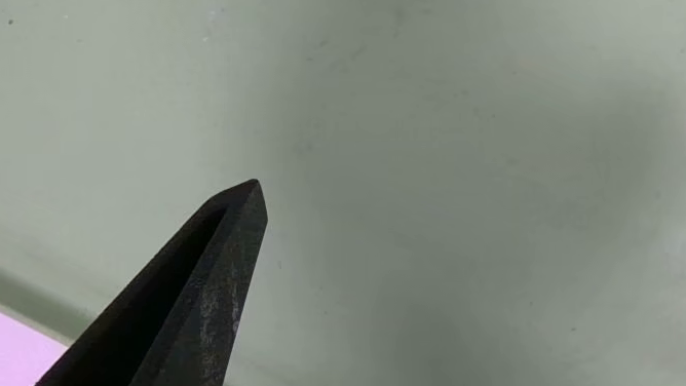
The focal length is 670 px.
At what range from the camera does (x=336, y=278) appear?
8.58 inches

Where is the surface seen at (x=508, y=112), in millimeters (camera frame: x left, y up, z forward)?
(-52, 26, 207)

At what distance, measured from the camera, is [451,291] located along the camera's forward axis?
0.208 m

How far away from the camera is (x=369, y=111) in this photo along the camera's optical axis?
0.219 m

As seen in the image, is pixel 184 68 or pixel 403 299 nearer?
pixel 403 299

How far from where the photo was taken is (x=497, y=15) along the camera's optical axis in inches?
8.26

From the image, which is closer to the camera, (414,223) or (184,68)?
(414,223)

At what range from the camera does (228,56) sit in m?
0.232

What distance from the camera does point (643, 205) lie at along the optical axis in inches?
7.64

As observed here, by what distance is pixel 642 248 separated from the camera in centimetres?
19.3

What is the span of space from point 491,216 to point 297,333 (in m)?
0.074

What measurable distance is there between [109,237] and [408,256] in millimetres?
102

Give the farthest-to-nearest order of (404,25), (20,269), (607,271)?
1. (20,269)
2. (404,25)
3. (607,271)

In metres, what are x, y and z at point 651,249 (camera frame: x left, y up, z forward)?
(-0.095, -0.017, 0.192)

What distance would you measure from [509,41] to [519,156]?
37 mm

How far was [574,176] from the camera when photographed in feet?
0.657

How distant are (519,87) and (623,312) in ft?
0.255

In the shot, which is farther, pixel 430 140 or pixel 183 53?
pixel 183 53

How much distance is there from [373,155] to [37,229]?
0.119m

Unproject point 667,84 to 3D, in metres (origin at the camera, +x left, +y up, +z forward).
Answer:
(-0.100, 0.034, 0.195)

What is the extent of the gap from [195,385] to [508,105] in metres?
0.146

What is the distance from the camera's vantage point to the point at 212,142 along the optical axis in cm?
23.2

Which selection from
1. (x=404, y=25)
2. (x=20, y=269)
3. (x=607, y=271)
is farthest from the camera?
(x=20, y=269)
